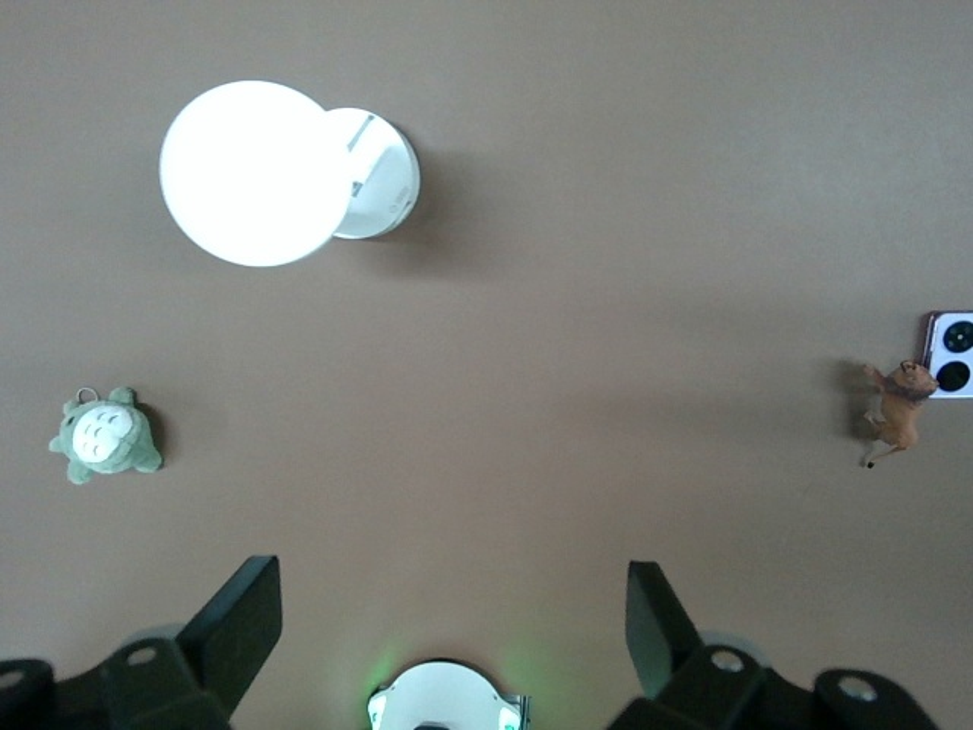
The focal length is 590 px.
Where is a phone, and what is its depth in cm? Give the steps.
Location: (947, 358)
Endpoints: (947, 312), (947, 397)
Size in the image = 397 - 312 = 85 px
Physical size ≈ 8.5 cm
Distance = focal length * physical size / size in the image = 590 * 8.5 / 85 = 59.0 cm
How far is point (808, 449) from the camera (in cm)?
61.7
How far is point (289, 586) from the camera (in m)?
0.704
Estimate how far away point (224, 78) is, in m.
0.566
